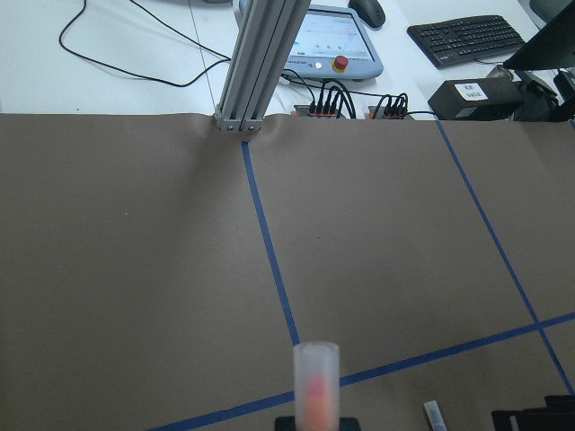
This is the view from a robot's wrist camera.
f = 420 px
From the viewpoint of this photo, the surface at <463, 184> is 0.74 m away.
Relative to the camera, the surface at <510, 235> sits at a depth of 0.71 m.
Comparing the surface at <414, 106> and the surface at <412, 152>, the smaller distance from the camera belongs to the surface at <412, 152>.
